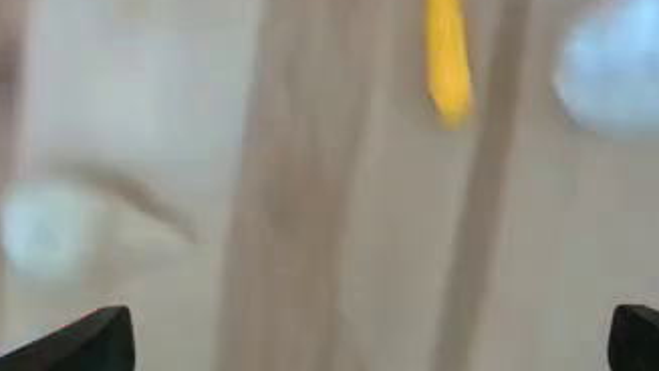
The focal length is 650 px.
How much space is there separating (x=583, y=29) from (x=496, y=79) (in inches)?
1.65

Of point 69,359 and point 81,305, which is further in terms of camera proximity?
point 81,305

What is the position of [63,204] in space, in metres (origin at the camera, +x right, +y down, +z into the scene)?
(-0.092, 0.007, 0.222)

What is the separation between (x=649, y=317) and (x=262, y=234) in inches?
6.98

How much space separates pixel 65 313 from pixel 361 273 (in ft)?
0.399

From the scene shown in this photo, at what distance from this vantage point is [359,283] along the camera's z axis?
0.264 meters

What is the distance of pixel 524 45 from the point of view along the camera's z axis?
0.844ft

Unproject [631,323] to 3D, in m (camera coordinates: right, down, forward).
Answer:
(0.048, 0.022, 0.103)

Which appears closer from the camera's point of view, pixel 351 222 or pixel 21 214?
pixel 21 214

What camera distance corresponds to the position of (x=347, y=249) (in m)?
0.262

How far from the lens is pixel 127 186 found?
256mm

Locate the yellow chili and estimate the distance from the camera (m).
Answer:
(444, 29), 0.244 m

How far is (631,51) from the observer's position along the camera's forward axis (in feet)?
0.697

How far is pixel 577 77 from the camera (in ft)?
0.747

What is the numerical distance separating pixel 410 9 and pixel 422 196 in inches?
2.84

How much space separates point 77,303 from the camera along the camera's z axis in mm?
259

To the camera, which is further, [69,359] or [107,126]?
[107,126]

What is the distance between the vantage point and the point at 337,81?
25.6 cm
